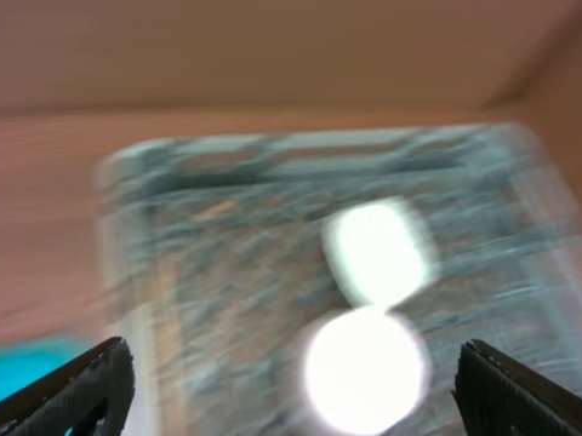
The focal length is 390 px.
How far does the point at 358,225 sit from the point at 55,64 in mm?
381

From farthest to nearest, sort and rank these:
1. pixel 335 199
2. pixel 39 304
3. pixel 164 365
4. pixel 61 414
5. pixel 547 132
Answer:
pixel 547 132 → pixel 335 199 → pixel 39 304 → pixel 164 365 → pixel 61 414

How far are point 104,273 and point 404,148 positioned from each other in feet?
1.226

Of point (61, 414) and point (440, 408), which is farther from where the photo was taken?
point (440, 408)

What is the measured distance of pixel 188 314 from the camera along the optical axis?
0.401 m

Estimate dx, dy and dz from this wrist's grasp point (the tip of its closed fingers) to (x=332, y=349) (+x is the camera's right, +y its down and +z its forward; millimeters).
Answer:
(35, 76, 236)

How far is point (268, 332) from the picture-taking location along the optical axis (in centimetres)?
41.0

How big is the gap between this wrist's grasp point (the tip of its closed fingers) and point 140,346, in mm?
246

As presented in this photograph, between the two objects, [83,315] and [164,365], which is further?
[83,315]

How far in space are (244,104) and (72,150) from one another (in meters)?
0.231

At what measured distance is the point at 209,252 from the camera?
432mm

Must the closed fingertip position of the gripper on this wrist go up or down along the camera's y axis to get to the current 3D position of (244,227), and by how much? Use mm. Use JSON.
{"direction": "up", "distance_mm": 24}

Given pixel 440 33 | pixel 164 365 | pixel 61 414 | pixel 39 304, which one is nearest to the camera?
pixel 61 414

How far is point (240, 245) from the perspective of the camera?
17.40 inches

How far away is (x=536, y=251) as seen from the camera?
1.584 feet

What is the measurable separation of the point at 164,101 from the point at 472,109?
502mm

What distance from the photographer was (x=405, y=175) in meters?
0.509

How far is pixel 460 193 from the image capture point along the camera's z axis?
51.6cm

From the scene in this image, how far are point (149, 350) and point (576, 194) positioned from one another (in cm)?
64.9

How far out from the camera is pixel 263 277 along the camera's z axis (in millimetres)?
434

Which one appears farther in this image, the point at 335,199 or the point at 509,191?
the point at 509,191

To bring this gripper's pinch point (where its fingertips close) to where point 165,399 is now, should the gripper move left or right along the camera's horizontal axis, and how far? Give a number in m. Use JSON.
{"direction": "left", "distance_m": 0.110}

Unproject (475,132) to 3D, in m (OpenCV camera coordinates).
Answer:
(0.241, -0.112, 0.509)

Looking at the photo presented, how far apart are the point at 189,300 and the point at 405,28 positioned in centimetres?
42.8

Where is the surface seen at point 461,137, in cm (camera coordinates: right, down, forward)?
(22.0, -10.4, 50.5)

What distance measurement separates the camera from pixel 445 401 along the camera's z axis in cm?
40.6

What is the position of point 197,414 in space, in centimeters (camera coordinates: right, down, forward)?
(-8.8, 18.4, 36.7)
